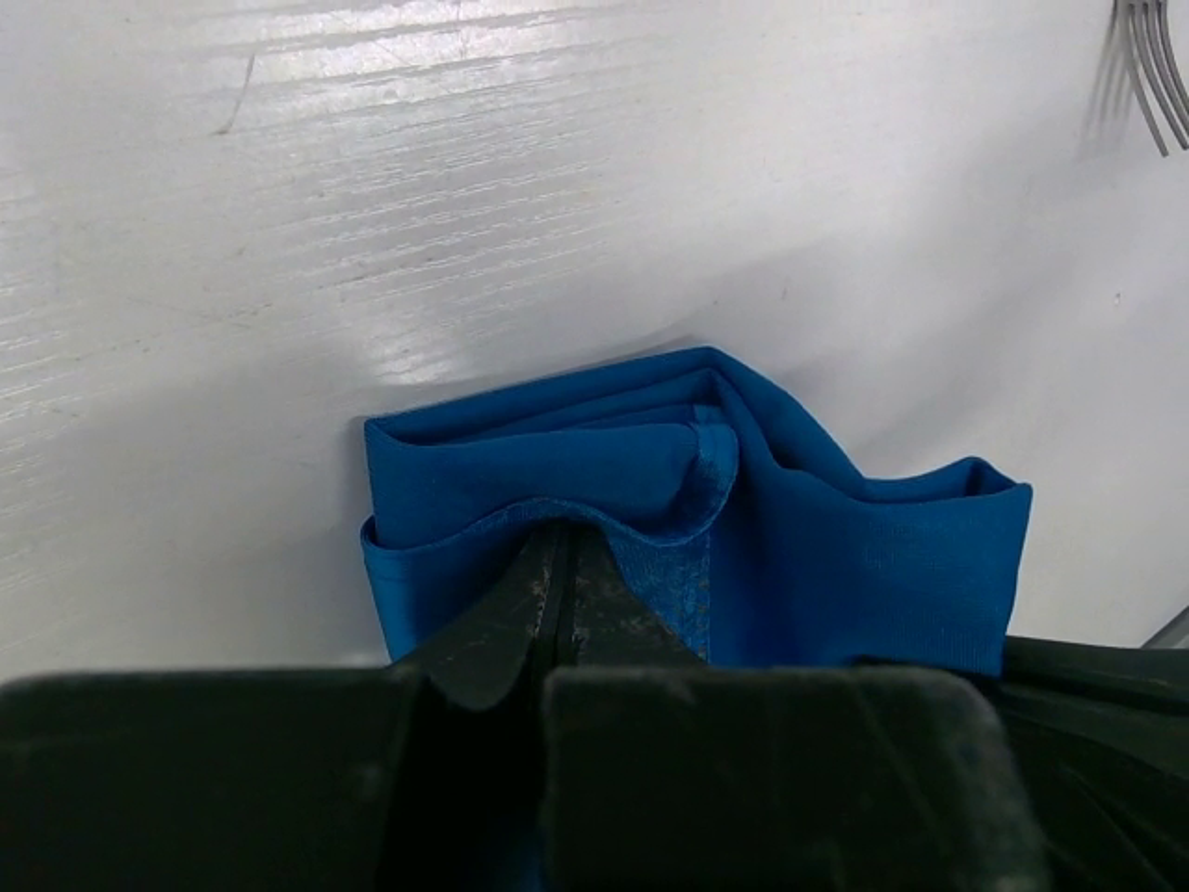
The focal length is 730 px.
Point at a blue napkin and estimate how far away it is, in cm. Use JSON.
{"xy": [777, 558], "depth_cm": 14.3}
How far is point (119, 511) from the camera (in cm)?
11.1
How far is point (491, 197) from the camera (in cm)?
12.5
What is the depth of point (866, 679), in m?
0.033
